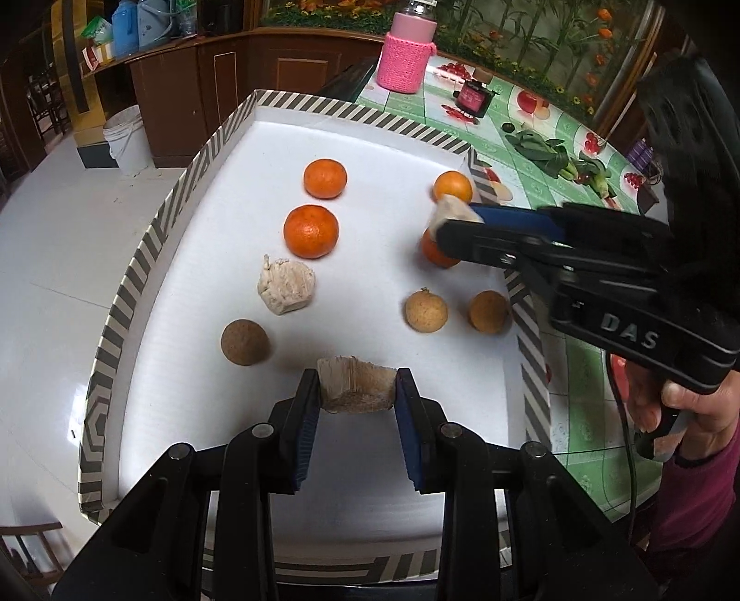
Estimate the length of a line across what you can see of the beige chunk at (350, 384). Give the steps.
Physical span ≈ 2.9 cm
Edge pixels: (320, 384), (394, 384)
Span in pixels = 394 − 320 = 74 px
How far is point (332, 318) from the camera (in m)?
0.16
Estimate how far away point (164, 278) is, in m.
0.14
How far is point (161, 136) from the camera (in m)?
1.04
